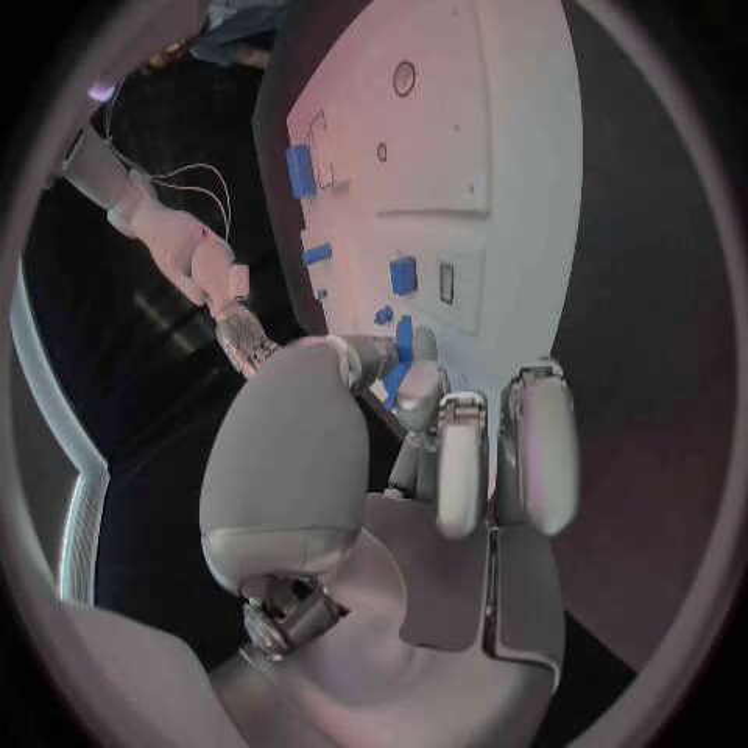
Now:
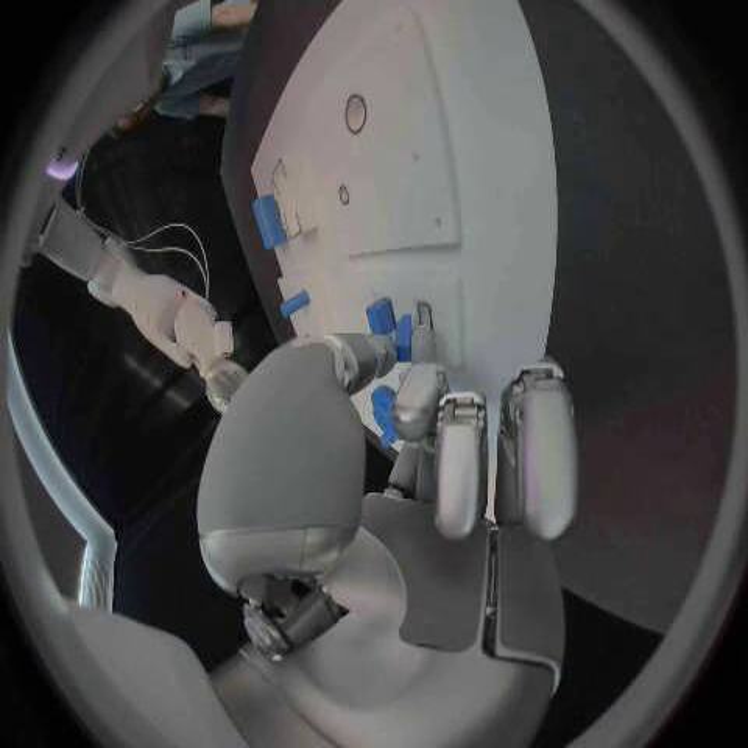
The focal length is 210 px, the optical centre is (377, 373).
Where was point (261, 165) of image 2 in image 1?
[298, 116]
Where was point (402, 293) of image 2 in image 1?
[427, 254]
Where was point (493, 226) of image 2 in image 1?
[521, 204]
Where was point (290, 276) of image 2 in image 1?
[314, 227]
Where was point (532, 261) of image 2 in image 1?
[554, 243]
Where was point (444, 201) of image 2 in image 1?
[479, 172]
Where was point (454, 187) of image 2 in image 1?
[489, 162]
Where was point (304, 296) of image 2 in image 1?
[327, 249]
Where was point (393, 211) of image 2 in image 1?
[429, 173]
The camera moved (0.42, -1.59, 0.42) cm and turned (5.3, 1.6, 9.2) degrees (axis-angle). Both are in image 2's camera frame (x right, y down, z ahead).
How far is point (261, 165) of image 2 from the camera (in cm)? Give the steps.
Match in image 1: (298, 116)
Lens distortion: too large to triangulate
Depth ≈ 21.9 cm
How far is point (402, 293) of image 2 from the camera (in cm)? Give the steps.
Match in image 1: (427, 254)
Lens distortion: too large to triangulate
Depth ≈ 14.9 cm
